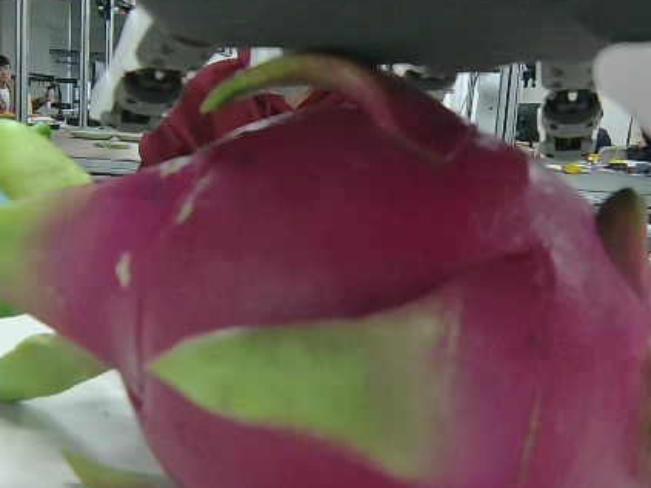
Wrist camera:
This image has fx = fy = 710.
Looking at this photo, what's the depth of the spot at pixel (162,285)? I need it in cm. 12.3 centimeters.
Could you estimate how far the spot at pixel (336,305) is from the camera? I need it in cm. 11.3 centimeters.
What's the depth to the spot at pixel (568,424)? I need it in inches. 4.4 inches.
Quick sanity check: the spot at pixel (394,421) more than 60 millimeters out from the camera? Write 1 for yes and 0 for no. 1
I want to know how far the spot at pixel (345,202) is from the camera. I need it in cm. 11.5 centimeters.
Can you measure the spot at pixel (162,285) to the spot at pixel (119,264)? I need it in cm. 1.2 centimeters.
